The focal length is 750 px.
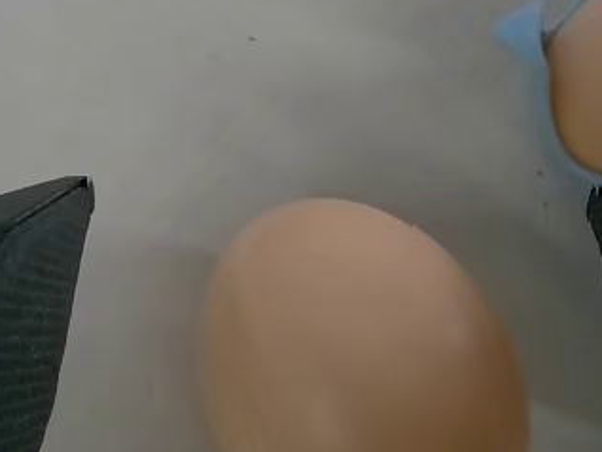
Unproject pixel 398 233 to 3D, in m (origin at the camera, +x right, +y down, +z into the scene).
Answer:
(0.014, 0.001, 0.106)

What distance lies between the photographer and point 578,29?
0.395 ft

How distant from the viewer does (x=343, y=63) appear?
0.498ft

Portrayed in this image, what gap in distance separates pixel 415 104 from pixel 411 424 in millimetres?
76

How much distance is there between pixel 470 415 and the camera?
90 millimetres

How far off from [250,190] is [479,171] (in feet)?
0.14

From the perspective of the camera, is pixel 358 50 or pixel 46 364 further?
pixel 358 50

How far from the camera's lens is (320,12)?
0.16 m

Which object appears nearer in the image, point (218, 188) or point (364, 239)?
point (364, 239)

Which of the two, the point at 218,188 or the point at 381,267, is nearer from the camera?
the point at 381,267

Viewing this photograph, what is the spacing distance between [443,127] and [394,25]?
28 mm

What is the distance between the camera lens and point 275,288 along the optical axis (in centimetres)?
9.7

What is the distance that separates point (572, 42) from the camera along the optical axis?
0.392ft

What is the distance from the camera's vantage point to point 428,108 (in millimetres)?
147

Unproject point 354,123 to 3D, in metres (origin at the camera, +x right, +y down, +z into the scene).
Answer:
(0.010, -0.020, 0.144)

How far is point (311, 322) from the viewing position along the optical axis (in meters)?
0.09

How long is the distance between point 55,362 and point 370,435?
0.04 metres

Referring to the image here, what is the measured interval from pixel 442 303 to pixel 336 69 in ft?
0.23

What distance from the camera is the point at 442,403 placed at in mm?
89

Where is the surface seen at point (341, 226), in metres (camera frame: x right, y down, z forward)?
(0.005, 0.000, 0.102)

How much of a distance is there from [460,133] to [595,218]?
0.142ft
